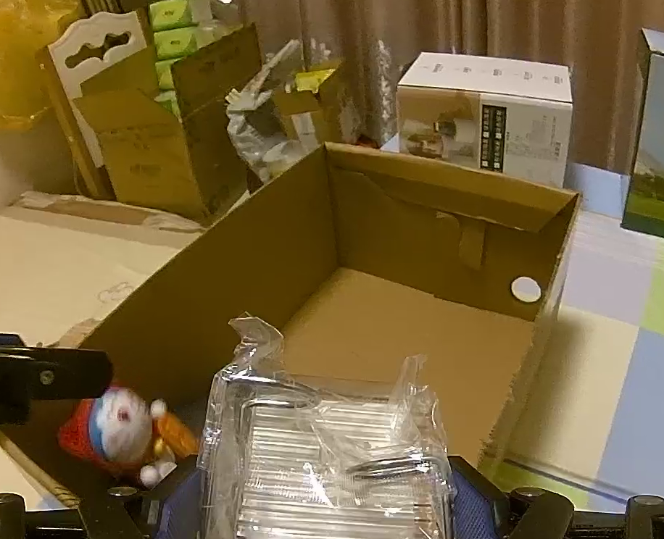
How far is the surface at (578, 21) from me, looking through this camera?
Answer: 120.7 cm
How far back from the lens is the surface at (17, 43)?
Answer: 111.9 cm
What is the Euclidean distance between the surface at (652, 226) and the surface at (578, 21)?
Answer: 97.9 cm
